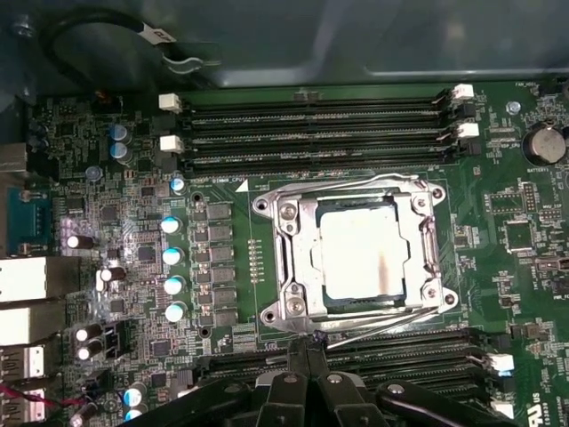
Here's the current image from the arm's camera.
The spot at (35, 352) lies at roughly 0.151 m from the camera.
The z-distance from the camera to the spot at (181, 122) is 0.171 m.
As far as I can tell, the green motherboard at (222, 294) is 0.169 m from the camera.
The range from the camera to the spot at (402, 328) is 0.180 m.
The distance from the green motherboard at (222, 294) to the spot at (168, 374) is 0.048 m.
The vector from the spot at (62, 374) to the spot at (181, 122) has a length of 0.133 m.
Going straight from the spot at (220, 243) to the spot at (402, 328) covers 0.103 m.
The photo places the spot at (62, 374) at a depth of 0.165 m.
